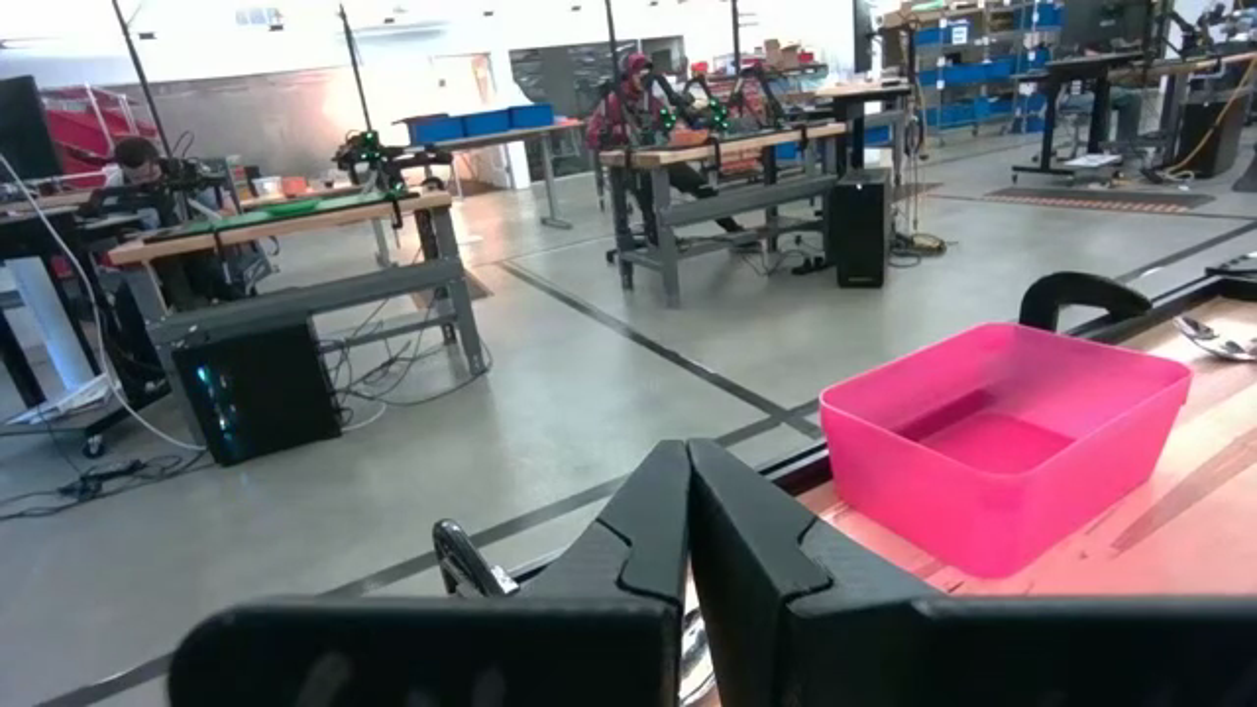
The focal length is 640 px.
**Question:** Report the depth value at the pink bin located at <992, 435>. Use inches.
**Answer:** 17.2 inches.

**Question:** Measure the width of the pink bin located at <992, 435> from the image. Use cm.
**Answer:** 20.4 centimeters.

